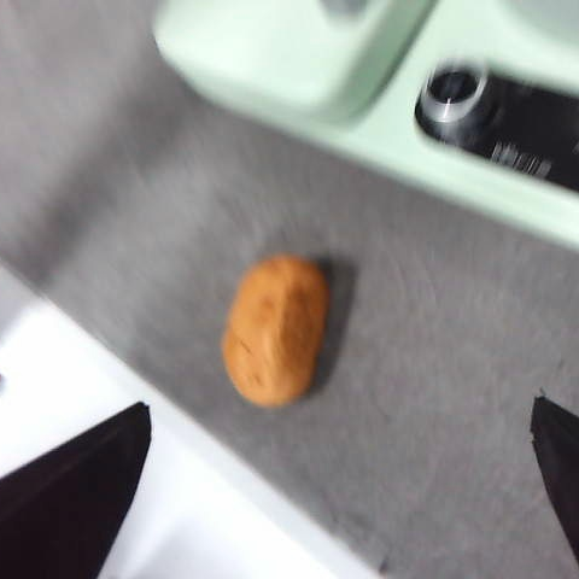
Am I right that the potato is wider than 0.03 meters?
Yes.
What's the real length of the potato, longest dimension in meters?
0.091 meters, roughly.
